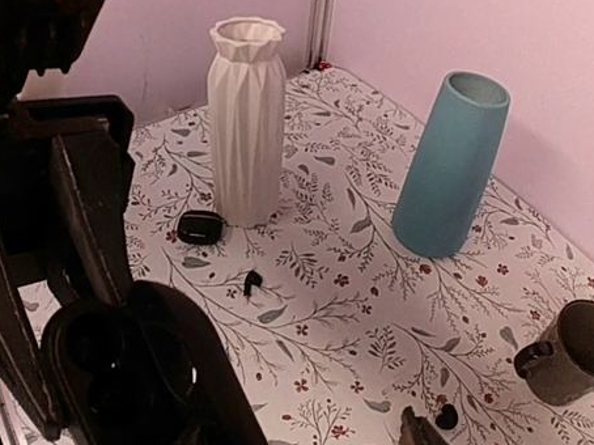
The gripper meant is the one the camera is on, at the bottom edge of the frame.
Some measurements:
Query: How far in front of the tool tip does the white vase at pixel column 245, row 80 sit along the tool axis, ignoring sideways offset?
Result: 35.2cm
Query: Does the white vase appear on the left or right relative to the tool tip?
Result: left
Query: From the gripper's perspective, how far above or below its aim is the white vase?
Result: 2.8cm up
